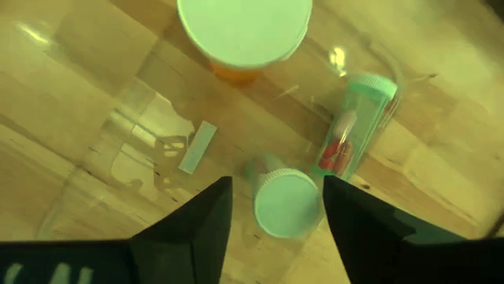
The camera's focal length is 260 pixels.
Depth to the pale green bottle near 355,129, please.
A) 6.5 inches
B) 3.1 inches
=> A
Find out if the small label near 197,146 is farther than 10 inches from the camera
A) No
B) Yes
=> A
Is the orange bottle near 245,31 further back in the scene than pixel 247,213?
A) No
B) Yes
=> A
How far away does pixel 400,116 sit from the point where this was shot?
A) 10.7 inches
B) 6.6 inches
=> B
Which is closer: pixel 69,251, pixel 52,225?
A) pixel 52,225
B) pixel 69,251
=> B
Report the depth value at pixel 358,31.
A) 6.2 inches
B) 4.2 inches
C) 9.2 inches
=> A
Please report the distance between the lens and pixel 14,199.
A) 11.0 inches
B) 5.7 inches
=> B
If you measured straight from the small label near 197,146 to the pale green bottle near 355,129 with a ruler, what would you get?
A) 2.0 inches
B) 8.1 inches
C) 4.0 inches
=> C
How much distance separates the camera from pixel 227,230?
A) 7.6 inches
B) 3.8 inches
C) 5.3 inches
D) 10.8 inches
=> B
